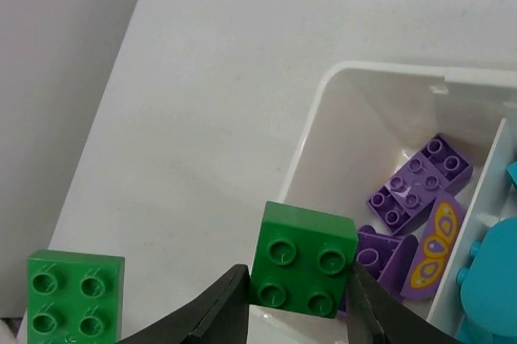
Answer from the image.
Input: What's the actual width across the green lego at (x=305, y=252)?
Output: 30 millimetres
Input: I need to know which is nearer the camera, the green lego at (x=305, y=252) or the white three-compartment plastic tray at (x=375, y=114).
Output: the green lego
Input: How much is the distance from the white three-compartment plastic tray at (x=375, y=114) to the green lego at (x=305, y=252)?
Output: 146 millimetres
